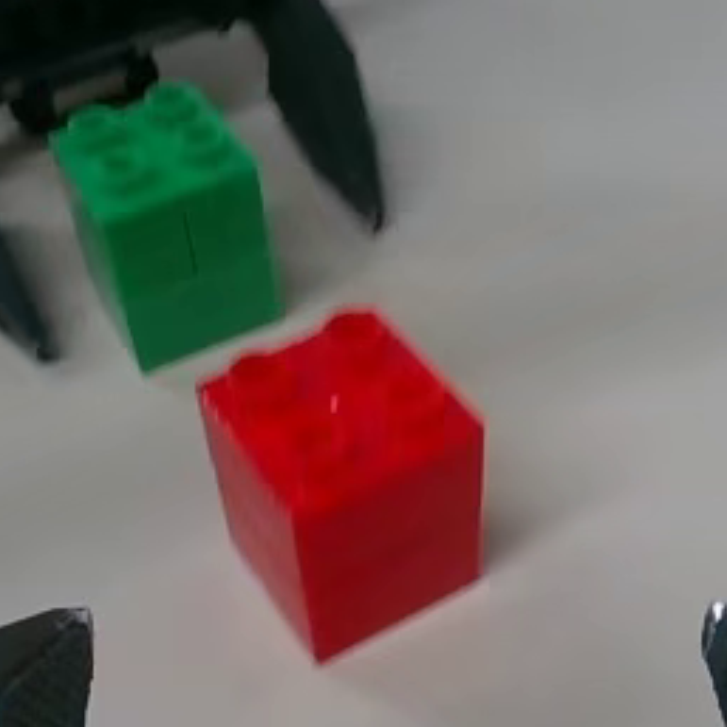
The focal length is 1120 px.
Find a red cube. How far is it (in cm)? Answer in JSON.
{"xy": [349, 456], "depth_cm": 14.8}
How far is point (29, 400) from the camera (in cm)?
21.2
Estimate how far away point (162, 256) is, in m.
0.200
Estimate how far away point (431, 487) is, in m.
0.152
